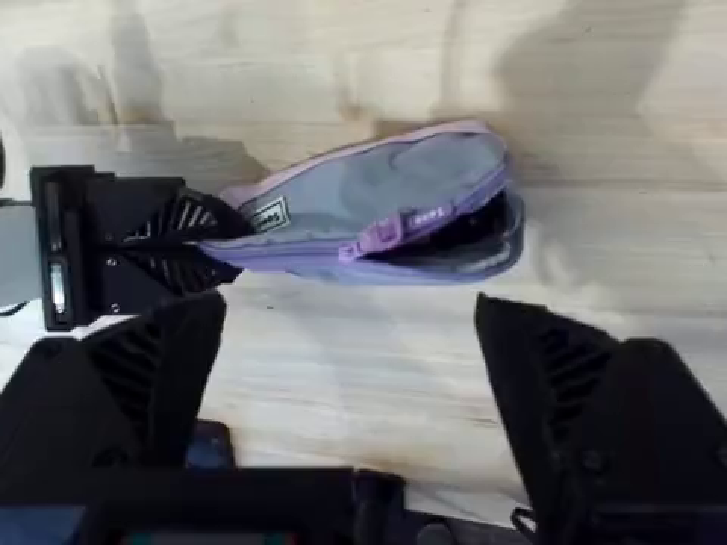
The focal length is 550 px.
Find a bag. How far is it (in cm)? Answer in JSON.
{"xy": [394, 211], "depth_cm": 30.7}
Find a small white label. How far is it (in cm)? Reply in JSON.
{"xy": [270, 218], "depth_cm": 37.5}
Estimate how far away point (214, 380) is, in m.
0.526
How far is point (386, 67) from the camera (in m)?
0.366
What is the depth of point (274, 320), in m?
0.476
